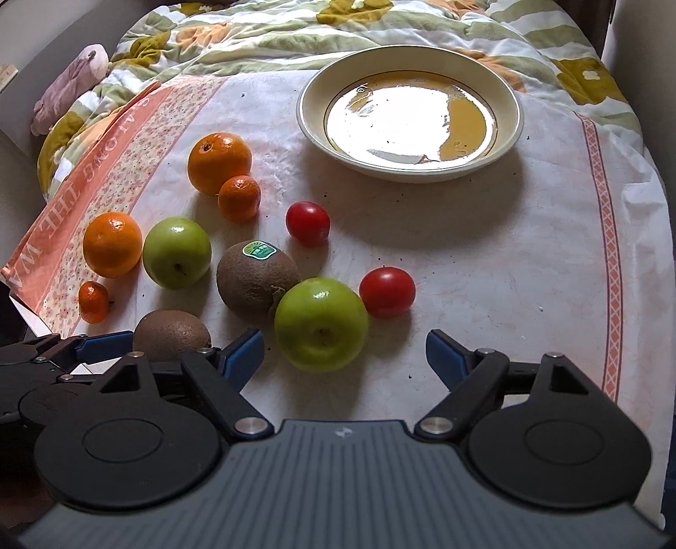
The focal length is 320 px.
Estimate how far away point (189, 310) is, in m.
0.223
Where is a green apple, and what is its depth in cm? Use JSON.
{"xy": [320, 317], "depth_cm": 15.7}
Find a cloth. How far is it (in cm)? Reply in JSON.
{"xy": [538, 252], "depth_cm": 19.9}
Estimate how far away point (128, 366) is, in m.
0.074
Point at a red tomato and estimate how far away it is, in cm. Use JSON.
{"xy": [388, 288], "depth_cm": 18.1}
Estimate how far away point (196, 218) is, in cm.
26.2
